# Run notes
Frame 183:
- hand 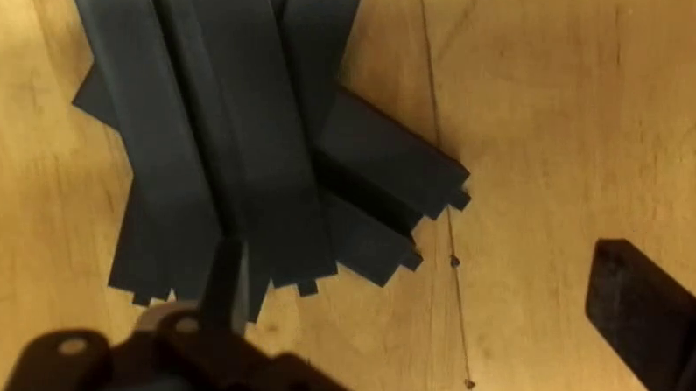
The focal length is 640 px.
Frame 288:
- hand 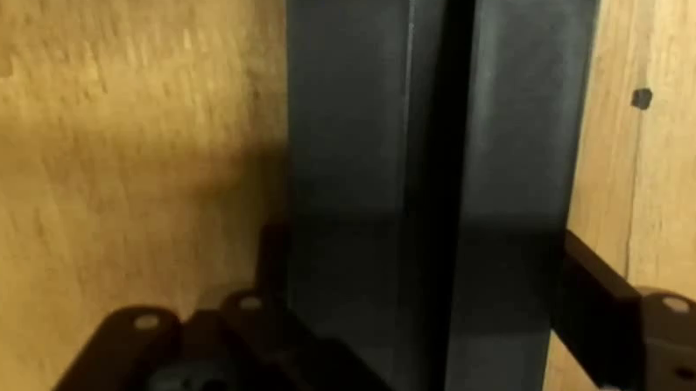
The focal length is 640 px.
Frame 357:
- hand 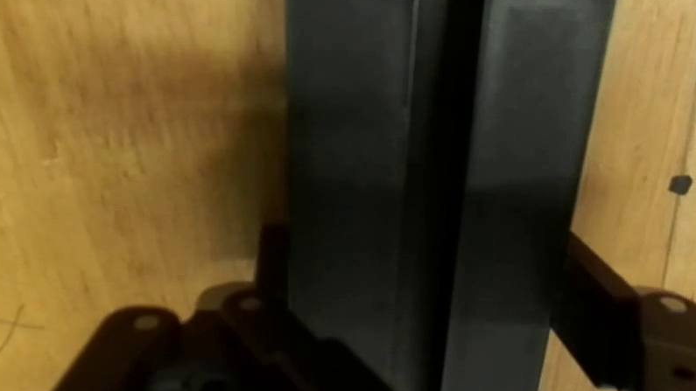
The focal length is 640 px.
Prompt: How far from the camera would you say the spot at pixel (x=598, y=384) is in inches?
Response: Approximately 5.6 in

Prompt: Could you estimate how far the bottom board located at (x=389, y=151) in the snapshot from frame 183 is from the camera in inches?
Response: Approximately 10.3 in

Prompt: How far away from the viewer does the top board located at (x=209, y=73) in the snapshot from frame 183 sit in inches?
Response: Approximately 8.6 in

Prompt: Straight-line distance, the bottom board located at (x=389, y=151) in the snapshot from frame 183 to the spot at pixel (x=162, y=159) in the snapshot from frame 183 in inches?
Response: Approximately 3.6 in

